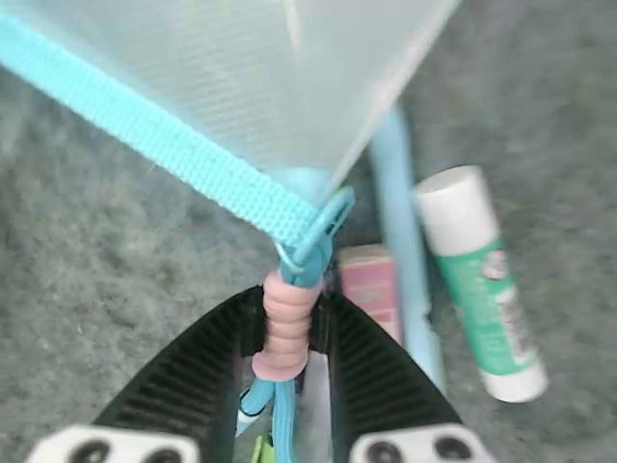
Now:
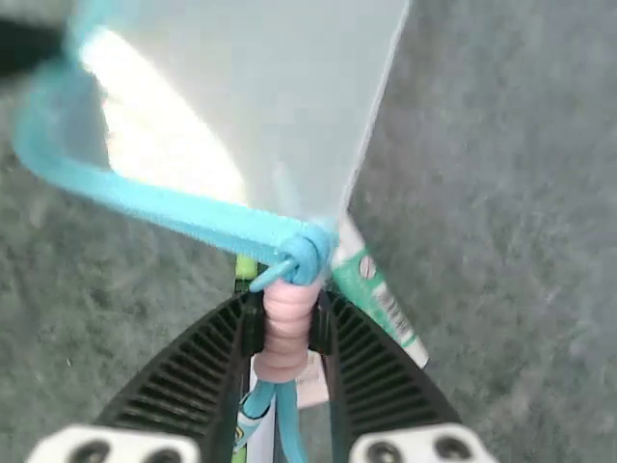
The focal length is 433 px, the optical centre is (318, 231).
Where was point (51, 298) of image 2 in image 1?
[48, 251]
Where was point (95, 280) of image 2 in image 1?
[104, 234]
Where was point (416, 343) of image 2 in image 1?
[537, 367]
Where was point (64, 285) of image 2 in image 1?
[63, 235]
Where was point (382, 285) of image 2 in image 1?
[510, 289]
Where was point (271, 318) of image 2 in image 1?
moved
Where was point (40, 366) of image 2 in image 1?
[45, 330]
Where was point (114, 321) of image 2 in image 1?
[133, 287]
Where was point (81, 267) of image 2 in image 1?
[83, 214]
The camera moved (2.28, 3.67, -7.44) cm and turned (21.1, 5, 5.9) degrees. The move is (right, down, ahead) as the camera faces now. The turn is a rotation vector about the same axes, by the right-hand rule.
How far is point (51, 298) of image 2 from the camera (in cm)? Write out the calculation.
Same point in image 1: (48, 251)
Lens distortion: small
Without the rotation = (48, 251) rotated by (-21.1, -5, -5.9) degrees = (-29, 465)
Disparity in y = 465 - 298 = 167 px
Pixels from centre = 465 - 231 = 234 px
Depth = (focal length · move down - pixels from centre · move ahead) / disparity = (433 · 3.67 - 234 · (-7.44)) / 167 = (1589.11 - (-1740.96)) / 167 = 3330.07 / 167 = 19.9 cm
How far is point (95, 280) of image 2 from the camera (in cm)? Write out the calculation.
Same point in image 1: (104, 234)
Lens distortion: small
Without the rotation = (104, 234) rotated by (-21.1, -5, -5.9) degrees = (43, 435)
Disparity in y = 435 - 280 = 155 px
Pixels from centre = 435 - 231 = 204 px
Depth = (focal length · move down - pixels from centre · move ahead) / disparity = (433 · 3.67 - 204 · (-7.44)) / 155 = (1589.11 - (-1517.76)) / 155 = 3106.87 / 155 = 20.0 cm
